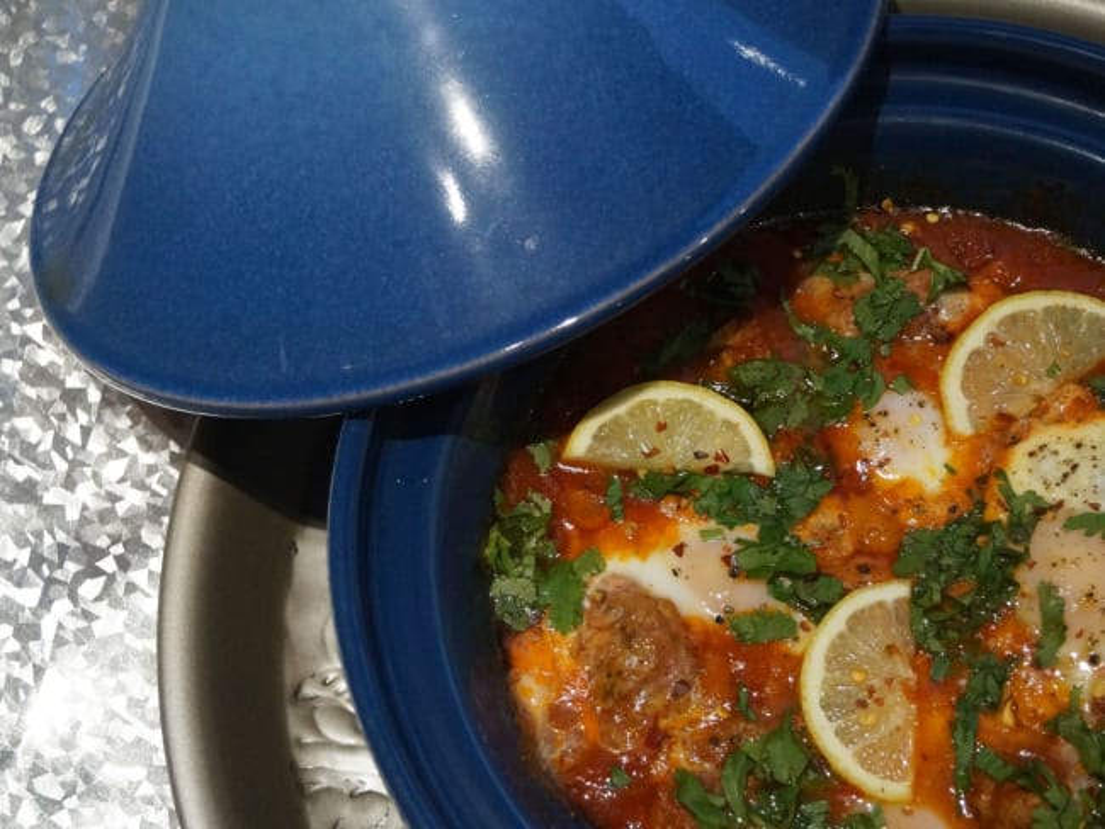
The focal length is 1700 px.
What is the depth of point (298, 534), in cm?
47.5
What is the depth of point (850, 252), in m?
0.496
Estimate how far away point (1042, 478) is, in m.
0.460
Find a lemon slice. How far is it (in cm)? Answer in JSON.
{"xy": [864, 690], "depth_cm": 44.2}
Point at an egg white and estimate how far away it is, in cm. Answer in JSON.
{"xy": [905, 440], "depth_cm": 47.1}
